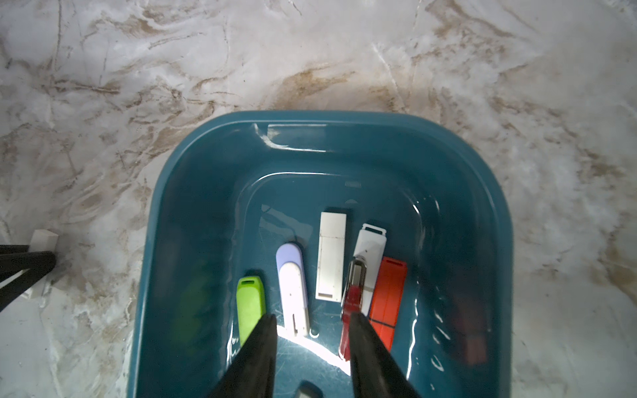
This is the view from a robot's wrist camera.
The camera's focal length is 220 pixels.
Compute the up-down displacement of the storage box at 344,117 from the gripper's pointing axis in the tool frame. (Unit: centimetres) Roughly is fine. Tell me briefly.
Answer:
Should be 7 centimetres up.
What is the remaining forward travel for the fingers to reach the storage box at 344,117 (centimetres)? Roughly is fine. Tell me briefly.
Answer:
About 4 centimetres, forward only.
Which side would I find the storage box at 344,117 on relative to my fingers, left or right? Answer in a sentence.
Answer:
It's right for the storage box at 344,117.
